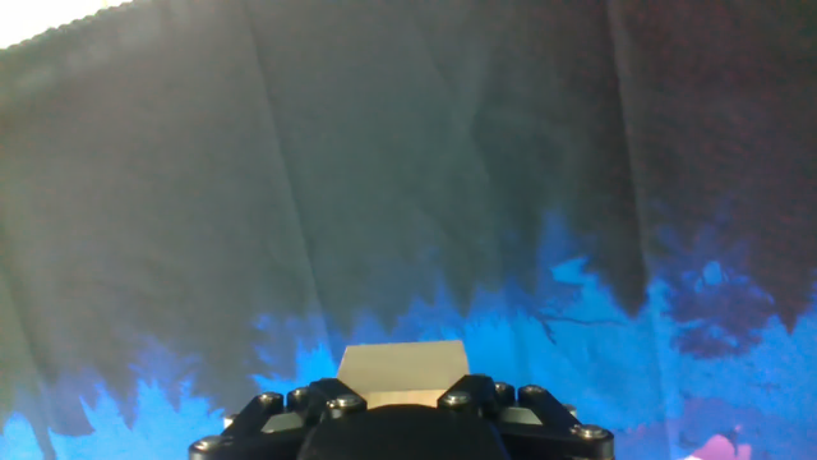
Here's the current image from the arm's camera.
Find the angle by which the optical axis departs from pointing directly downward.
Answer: 12°.
